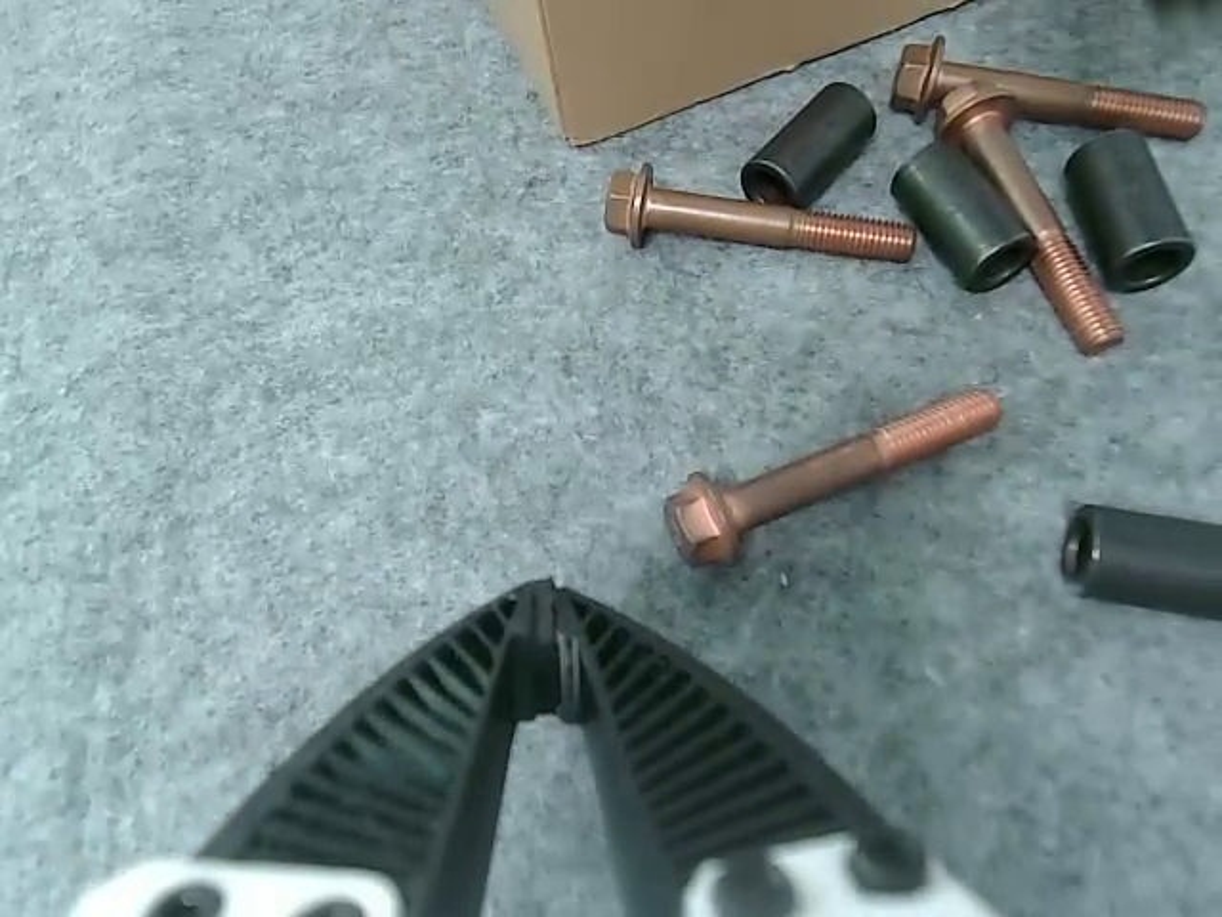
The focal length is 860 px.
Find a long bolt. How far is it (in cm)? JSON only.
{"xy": [638, 205], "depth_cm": 20.9}
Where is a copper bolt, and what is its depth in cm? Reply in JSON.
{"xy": [711, 514], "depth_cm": 16.9}
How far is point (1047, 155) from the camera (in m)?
0.22
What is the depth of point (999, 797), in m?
0.15
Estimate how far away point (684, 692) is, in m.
0.10
